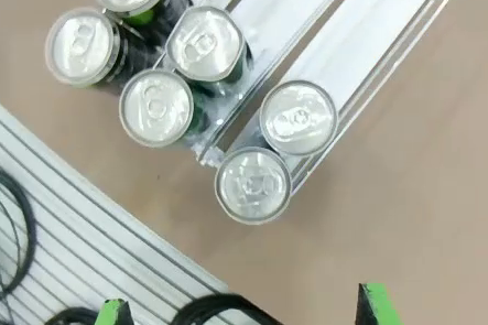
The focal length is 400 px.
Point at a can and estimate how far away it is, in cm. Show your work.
Pixel: (252, 181)
Opposite edges: (215, 186), (291, 186)
Size in pixels = 291 - 215 = 76 px
Actual size ~ 5.0 cm
Distance = focal length * actual size / size in pixels = 400 * 5.0 / 76 = 26.3 cm
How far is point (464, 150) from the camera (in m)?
0.399
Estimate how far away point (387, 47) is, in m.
0.376
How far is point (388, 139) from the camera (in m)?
0.397
